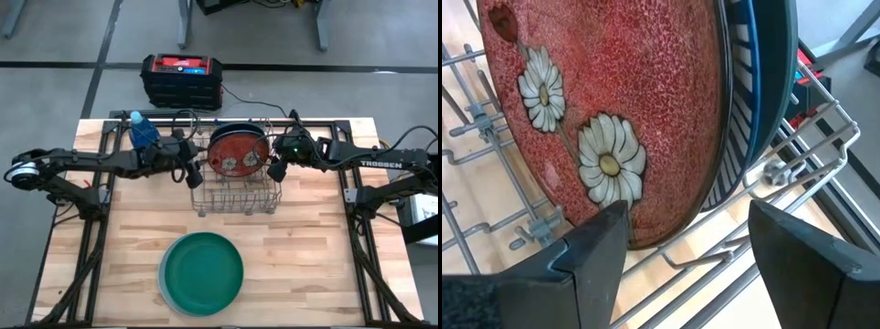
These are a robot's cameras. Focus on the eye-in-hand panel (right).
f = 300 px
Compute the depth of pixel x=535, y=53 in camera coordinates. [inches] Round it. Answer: It's 8 in away.
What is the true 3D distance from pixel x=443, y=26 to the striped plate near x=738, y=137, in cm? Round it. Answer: Around 35 cm, point to point.
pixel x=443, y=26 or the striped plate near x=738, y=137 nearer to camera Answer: The striped plate near x=738, y=137 is closer.
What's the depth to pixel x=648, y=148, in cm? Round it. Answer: That's 15 cm.
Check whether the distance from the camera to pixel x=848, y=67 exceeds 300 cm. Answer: No.
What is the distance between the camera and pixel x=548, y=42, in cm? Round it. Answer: Maybe 19 cm.
